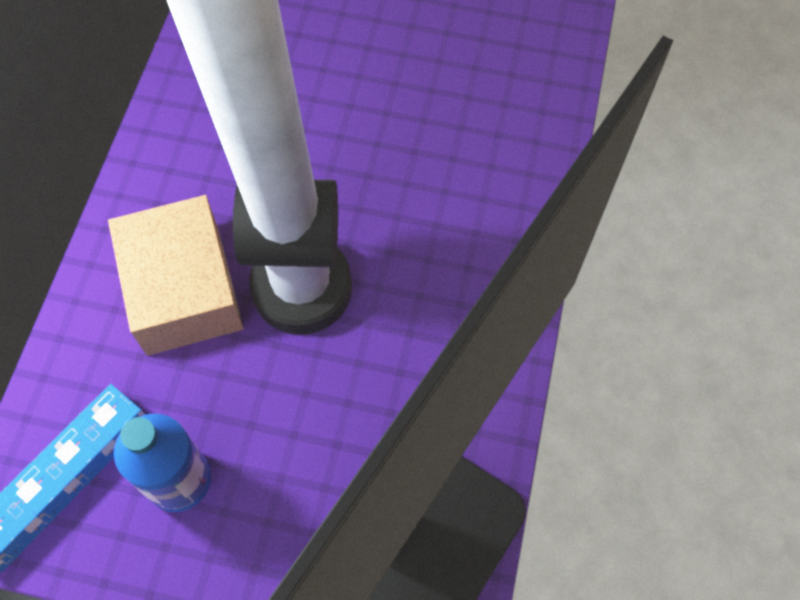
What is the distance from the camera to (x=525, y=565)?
173.9 cm

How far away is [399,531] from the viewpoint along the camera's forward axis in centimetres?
74.6

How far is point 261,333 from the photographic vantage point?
1.036 meters

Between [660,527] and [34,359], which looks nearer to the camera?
[34,359]

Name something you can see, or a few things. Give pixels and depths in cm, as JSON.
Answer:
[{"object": "bottle", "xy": [162, 462], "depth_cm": 83.9}]

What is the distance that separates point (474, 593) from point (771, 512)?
1090 mm

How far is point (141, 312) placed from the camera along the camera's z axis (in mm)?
970

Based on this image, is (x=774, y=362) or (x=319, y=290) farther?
(x=774, y=362)

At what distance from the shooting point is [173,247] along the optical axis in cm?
100.2

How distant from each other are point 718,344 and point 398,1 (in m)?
1.079

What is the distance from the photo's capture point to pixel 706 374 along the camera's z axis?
1899 millimetres

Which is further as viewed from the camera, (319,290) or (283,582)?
(319,290)

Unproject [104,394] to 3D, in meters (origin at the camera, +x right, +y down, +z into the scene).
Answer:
(-0.309, 0.099, 0.965)

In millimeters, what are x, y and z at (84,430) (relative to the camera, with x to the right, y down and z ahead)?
(-324, 134, 949)

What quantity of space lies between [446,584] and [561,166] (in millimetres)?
517

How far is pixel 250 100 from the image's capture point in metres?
0.633

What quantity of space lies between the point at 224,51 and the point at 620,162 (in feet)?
1.046

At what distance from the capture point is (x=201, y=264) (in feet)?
3.260
